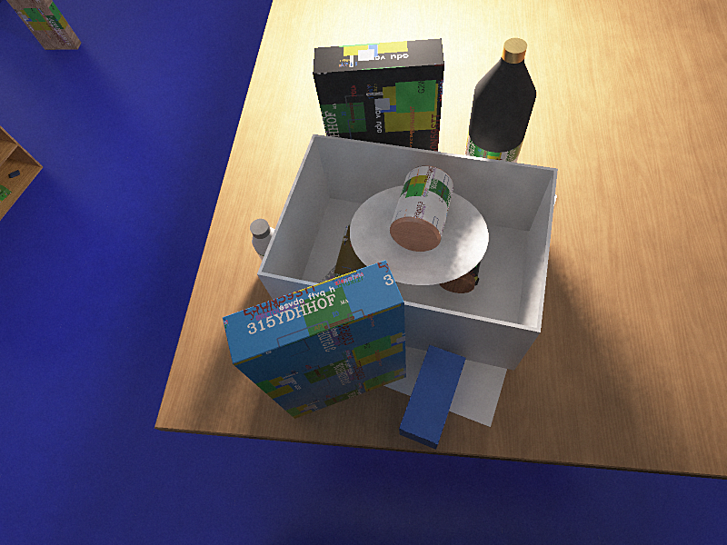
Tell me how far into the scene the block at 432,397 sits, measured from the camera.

26.9 inches

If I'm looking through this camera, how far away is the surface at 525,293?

29.4 inches

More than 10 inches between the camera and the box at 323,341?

yes

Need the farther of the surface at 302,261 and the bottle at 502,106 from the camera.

the surface at 302,261

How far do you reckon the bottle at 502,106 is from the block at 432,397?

16.5 inches

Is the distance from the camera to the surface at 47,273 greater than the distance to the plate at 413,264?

yes

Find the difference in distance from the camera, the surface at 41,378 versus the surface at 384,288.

45.6 inches

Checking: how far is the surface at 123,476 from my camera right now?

58.7 inches

